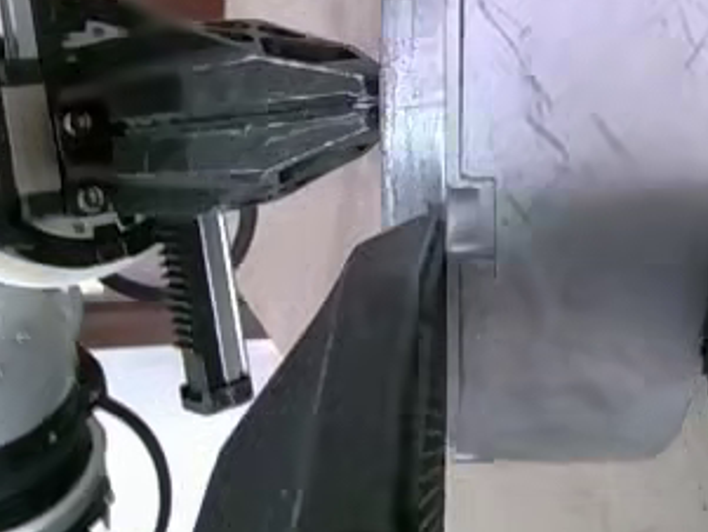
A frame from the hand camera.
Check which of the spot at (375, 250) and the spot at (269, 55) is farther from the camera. The spot at (269, 55)
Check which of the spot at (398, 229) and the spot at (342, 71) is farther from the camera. The spot at (342, 71)
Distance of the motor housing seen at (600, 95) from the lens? Around 0.08 meters
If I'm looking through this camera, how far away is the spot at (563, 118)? Around 0.08 meters
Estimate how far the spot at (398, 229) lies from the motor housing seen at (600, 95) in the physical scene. Around 0.02 meters
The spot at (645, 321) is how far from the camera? Around 0.09 meters
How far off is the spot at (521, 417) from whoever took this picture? Around 0.10 meters
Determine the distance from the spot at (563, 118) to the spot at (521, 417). Around 0.03 meters
